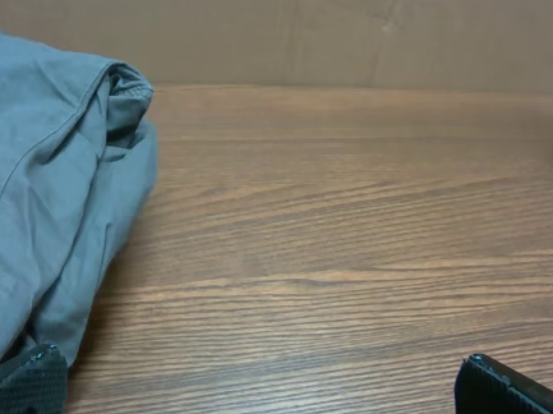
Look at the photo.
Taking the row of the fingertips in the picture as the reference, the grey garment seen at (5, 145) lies above it.
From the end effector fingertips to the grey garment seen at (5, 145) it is 18 cm.
